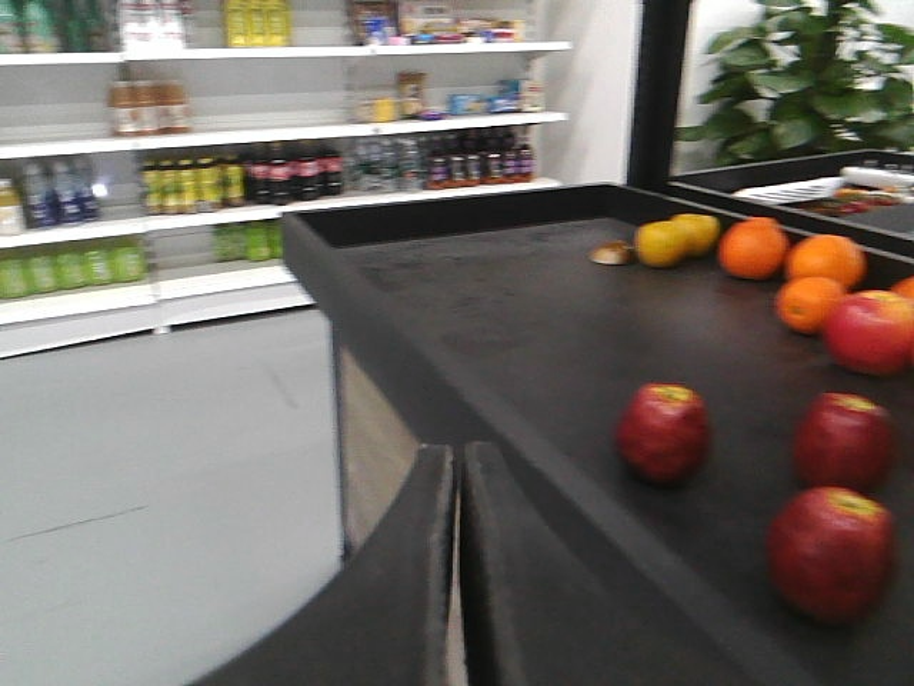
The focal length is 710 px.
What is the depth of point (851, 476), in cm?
54.0
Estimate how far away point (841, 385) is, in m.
0.762
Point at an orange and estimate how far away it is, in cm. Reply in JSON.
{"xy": [807, 299], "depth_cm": 87.6}
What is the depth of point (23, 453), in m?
1.915
